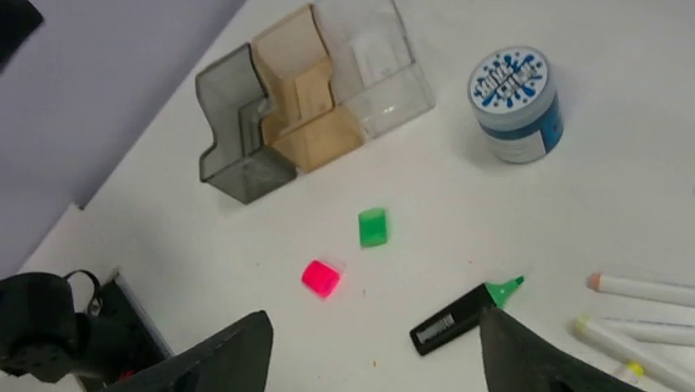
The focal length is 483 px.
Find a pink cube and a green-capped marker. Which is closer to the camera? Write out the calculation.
Pink cube: at (322, 278), depth ≈ 44.5 cm
Green-capped marker: at (462, 315), depth ≈ 36.9 cm
Depths: 36.9 < 44.5
Answer: green-capped marker
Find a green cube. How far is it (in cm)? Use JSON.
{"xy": [372, 226], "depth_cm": 43.7}
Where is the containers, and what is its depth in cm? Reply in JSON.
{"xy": [305, 106], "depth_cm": 54.7}
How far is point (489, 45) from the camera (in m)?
0.466
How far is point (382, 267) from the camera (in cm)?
42.9
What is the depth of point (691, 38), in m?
0.380
